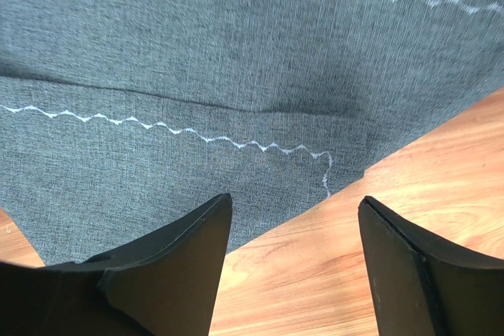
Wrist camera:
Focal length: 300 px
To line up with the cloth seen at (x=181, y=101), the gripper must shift left.
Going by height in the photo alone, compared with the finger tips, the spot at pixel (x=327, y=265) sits lower.
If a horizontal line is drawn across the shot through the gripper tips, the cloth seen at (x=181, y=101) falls above it.
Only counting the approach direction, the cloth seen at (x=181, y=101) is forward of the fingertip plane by 8.2 centimeters.
